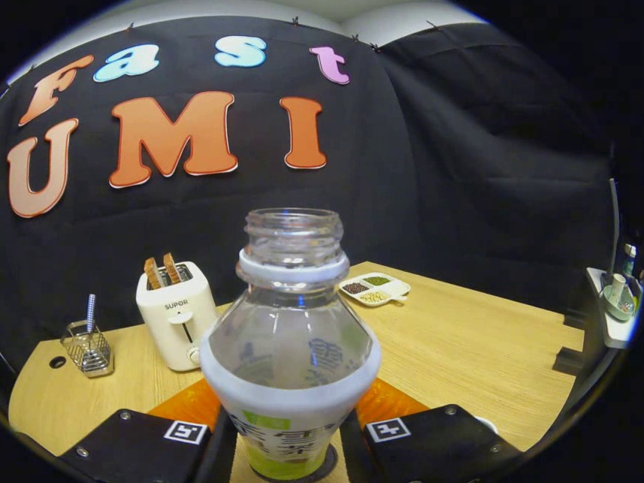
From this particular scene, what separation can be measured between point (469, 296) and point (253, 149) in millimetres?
742

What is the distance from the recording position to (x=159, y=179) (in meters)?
0.493

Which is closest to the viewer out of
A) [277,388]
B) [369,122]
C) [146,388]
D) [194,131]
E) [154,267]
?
[277,388]

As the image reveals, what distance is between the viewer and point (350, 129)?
0.856 meters

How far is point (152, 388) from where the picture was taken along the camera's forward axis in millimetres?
238

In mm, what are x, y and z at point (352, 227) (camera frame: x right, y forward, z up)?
(110, 888, 57)

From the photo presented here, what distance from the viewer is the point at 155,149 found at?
1.555 ft

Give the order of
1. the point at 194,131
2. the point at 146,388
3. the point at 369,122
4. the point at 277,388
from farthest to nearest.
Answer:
the point at 369,122 > the point at 194,131 > the point at 146,388 > the point at 277,388

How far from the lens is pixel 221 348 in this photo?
0.232ft

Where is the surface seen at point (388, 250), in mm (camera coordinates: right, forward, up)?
(282, 1022, -40)

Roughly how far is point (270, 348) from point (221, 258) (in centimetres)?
60.0

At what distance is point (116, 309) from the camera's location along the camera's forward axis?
44.3 cm

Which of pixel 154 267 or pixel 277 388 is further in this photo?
pixel 154 267

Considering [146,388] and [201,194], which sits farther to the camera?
[201,194]

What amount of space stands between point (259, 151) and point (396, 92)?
3.066ft

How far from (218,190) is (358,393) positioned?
63.1cm

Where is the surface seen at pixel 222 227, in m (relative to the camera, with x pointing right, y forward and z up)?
(-0.259, 0.607, 0.047)

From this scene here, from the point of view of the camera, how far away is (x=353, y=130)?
2.837ft

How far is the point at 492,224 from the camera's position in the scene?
86.5cm

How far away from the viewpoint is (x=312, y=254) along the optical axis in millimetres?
73

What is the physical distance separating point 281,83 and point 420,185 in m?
0.787

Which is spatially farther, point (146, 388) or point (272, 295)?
point (146, 388)

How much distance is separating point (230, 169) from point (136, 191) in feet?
0.841
